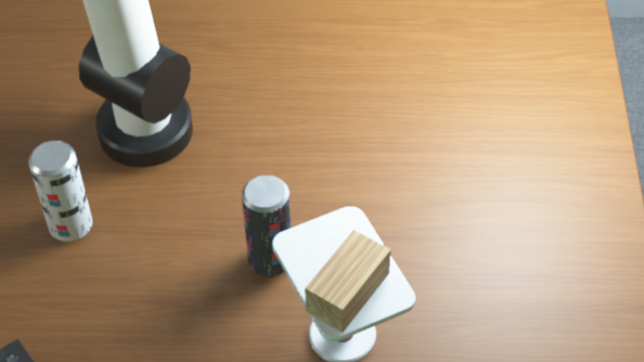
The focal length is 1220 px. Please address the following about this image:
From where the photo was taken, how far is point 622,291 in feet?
4.70

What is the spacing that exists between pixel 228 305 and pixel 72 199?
220mm

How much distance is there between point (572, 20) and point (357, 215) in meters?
0.56

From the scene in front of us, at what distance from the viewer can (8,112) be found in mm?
1623

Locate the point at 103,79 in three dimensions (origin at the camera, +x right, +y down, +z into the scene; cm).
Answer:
(-26.5, -12.3, 147.5)

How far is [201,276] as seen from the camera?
4.762ft

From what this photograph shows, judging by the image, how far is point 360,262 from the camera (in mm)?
1246

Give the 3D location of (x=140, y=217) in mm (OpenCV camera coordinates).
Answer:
(-225, 45, 1509)

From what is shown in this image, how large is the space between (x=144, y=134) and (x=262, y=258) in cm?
25.1

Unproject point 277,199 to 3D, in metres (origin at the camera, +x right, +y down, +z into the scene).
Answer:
(-0.050, 0.021, 1.353)

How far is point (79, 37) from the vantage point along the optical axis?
5.614 ft

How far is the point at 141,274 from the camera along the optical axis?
1.46 m

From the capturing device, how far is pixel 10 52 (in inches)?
66.69

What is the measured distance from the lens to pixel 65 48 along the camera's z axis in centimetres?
169.8

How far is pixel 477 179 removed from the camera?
1.54 metres

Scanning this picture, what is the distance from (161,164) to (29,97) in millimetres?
225
